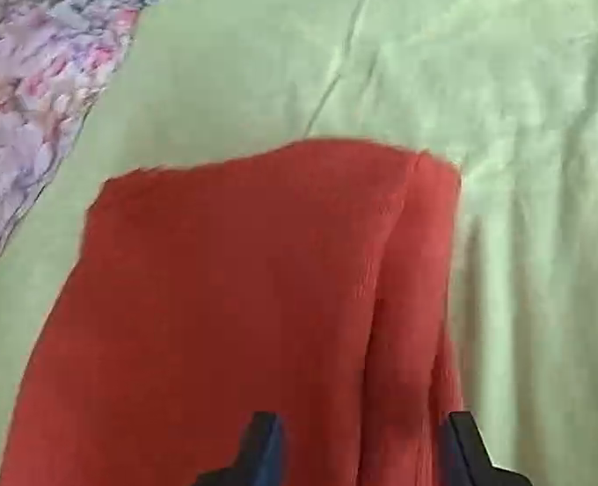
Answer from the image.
Report the depth value at the point at (7, 410).

380 mm

Report the depth value at the point at (274, 295).

190 mm

Report the depth value at the point at (59, 64).

647 mm

Report the depth value at the point at (280, 234).

206 mm

Report the depth value at the point at (481, 223).

214 mm

Report the depth value at the point at (7, 55).

636 mm

How far apart, point to point, are the point at (7, 410) and the point at (274, 295)?

318 mm

I'm checking: the point at (491, 481) further than 140 mm from the camera? Answer yes or no.

no

